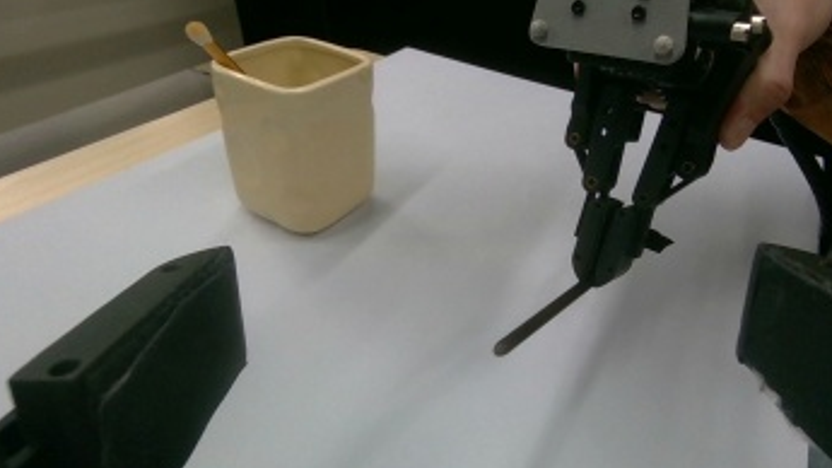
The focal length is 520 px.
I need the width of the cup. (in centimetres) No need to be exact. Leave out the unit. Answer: 10
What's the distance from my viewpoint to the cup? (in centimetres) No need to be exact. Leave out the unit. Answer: 31
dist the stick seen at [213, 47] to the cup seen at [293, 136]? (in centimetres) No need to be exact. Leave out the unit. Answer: 7
